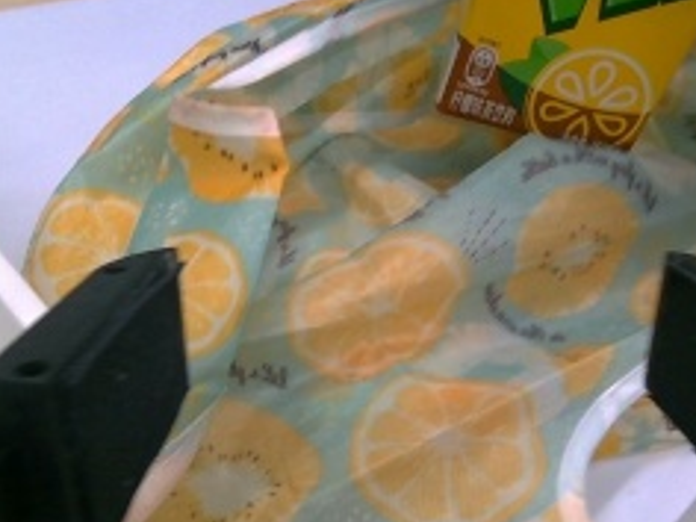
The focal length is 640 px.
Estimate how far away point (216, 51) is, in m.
0.224
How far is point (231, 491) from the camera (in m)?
0.162
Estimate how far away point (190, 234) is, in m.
0.158
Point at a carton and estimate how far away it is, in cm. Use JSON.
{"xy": [585, 36], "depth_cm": 18.5}
